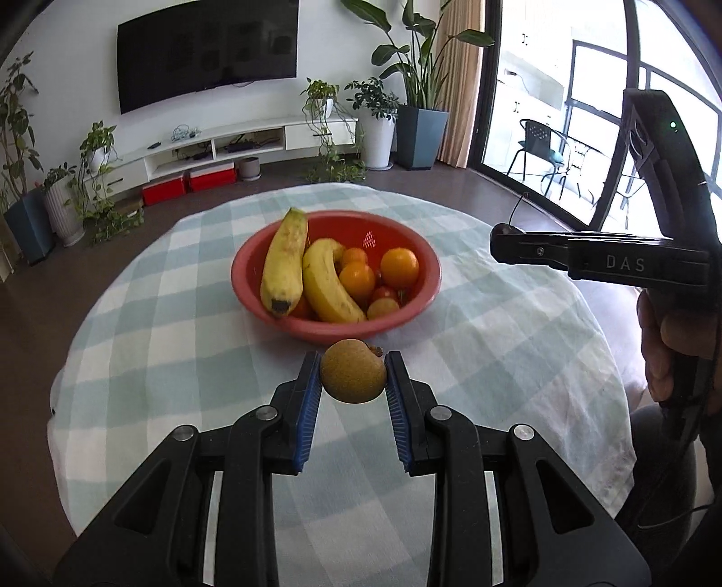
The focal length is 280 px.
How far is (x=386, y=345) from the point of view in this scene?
0.258m

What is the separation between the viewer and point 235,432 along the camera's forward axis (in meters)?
0.064

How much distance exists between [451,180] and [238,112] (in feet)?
5.787

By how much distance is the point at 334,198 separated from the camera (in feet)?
1.652

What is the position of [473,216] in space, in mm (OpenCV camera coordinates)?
(769, -461, 1608)

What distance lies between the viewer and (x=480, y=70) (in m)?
1.699

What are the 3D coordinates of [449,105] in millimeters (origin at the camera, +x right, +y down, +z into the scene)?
(882, -1652, 2016)

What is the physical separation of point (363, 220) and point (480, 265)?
0.579ft

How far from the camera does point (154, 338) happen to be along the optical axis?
241 mm

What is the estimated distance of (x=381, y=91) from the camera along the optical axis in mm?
1718

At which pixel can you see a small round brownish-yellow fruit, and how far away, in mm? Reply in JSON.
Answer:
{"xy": [353, 377], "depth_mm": 106}

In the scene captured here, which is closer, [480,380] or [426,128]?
[480,380]

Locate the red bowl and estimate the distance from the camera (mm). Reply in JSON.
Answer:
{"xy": [334, 332], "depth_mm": 194}

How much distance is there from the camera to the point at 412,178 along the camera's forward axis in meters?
2.020

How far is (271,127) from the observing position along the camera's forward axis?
1593mm

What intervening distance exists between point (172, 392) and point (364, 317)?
7.50 inches

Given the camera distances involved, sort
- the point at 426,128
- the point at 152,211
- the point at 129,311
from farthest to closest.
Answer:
the point at 426,128 → the point at 152,211 → the point at 129,311

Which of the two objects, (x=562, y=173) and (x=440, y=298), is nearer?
(x=440, y=298)

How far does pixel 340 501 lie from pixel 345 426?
2.43 inches

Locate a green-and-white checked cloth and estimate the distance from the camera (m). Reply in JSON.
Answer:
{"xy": [158, 325], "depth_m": 0.255}
